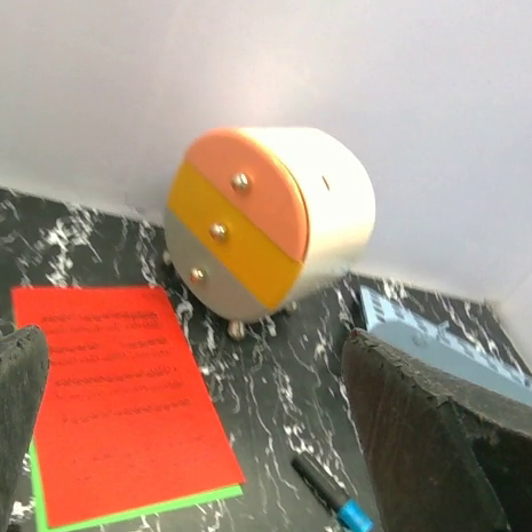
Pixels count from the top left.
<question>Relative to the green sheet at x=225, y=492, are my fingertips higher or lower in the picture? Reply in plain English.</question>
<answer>In the picture, the fingertips appear higher than the green sheet at x=225, y=492.</answer>
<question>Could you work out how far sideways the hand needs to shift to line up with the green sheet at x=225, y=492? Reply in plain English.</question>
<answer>Compared with the fingertips, the green sheet at x=225, y=492 sits off to the side by 1.1 in right.</answer>
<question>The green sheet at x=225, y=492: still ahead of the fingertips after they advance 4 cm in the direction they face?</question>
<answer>yes</answer>
